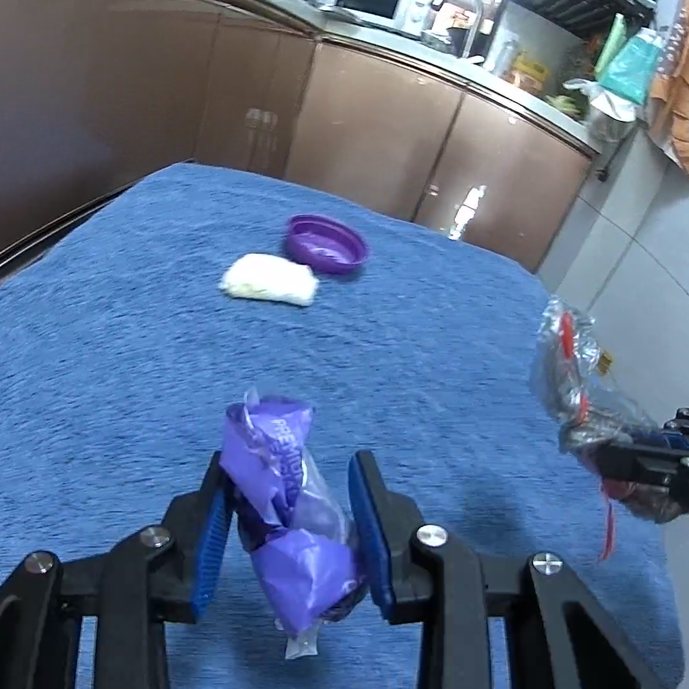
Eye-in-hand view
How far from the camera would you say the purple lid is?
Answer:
The depth is 0.377 m.
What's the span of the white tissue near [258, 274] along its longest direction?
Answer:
Best guess, 0.076 m.
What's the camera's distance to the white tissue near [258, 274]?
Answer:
Approximately 0.312 m.
